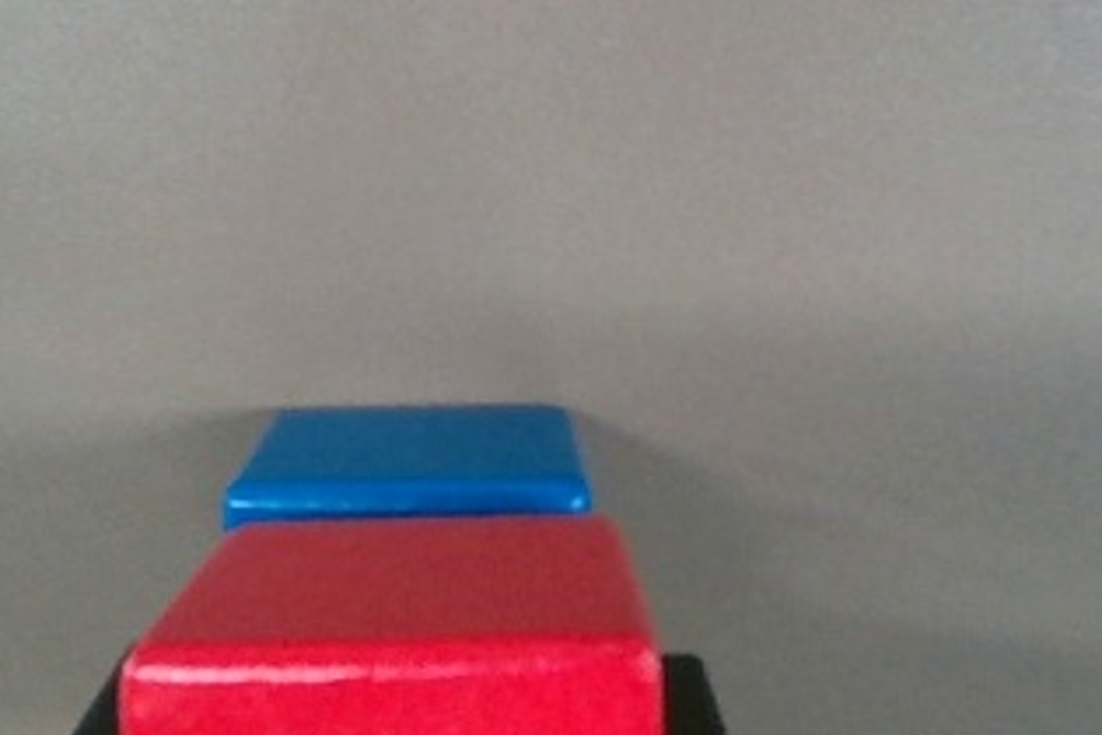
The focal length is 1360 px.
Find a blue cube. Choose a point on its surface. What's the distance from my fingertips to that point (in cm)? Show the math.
Where the fingertips would meet: at (427, 726), depth ≈ 16.4 cm
Blue cube: at (481, 456), depth ≈ 19.2 cm
Forward = object depth - fingertip depth = 19.2 - 16.4 = 2.8 cm
Right of the fingertips ≈ 0.6 cm
Down from the fingertips ≈ -2.8 cm
Distance = √(forward² + right² + down²) = √(2.8² + 0.6² + (-2.8)²) = 4.0 cm
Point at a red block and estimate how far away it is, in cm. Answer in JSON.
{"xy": [393, 726], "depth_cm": 12.4}
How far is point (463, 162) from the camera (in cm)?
22.2
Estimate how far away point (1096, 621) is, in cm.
23.2
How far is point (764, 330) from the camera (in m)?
0.226
